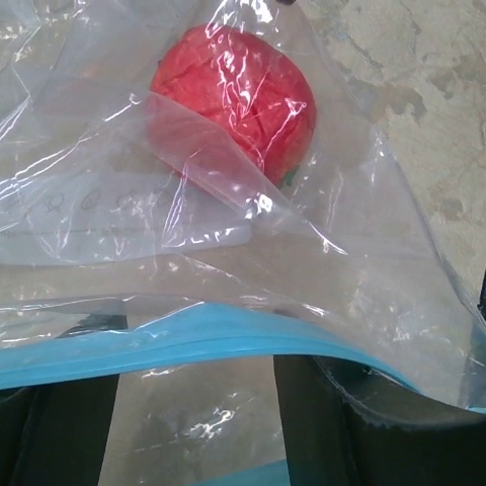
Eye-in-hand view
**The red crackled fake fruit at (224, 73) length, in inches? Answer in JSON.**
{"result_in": 2.5}

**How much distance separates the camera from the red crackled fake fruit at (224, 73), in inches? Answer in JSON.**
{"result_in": 6.4}

